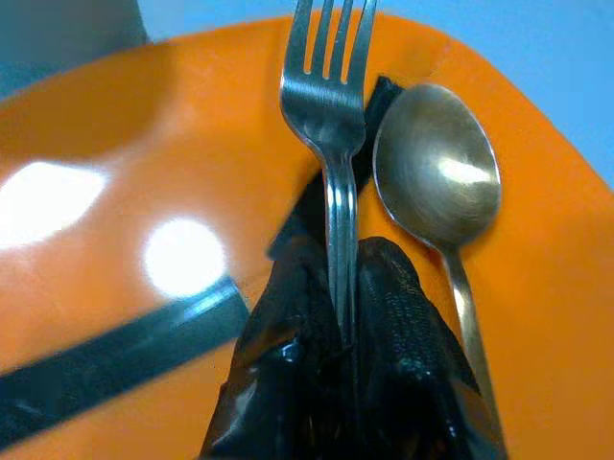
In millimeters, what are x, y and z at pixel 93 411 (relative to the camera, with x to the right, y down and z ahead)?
(-53, 46, 96)

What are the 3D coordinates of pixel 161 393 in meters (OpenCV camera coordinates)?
(-0.037, 0.043, 0.100)

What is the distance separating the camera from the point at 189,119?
12.6 centimetres

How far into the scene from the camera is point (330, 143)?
10.5cm

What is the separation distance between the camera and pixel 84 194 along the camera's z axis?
4.46 inches

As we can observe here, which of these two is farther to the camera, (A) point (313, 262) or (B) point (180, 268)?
(B) point (180, 268)

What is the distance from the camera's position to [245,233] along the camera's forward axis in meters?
0.118

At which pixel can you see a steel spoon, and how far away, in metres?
[436, 172], 0.126 metres

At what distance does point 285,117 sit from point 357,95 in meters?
0.023

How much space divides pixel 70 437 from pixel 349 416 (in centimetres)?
7.1

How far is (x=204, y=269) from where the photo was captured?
11.4 centimetres

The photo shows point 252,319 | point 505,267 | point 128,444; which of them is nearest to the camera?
point 252,319

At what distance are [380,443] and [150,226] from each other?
0.282 ft

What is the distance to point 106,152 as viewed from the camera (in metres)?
0.117

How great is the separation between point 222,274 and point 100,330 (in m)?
0.035

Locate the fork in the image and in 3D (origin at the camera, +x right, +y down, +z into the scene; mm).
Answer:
(331, 126), at (7, -28, 106)

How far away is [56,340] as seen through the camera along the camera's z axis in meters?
0.101

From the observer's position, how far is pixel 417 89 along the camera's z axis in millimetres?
127

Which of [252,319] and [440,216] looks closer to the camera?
[252,319]
